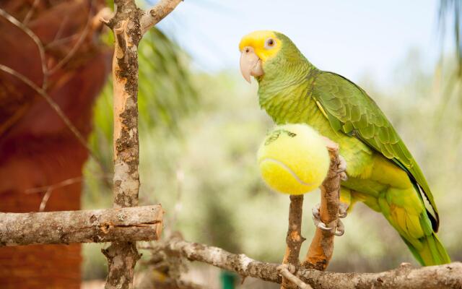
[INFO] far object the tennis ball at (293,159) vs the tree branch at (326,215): the tree branch
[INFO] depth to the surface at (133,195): 62.9 centimeters
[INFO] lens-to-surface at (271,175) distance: 55.3 centimeters
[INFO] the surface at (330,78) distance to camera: 84.4 centimeters
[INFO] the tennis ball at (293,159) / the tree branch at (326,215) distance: 14.4 centimeters
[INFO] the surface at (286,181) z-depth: 55.4 centimeters
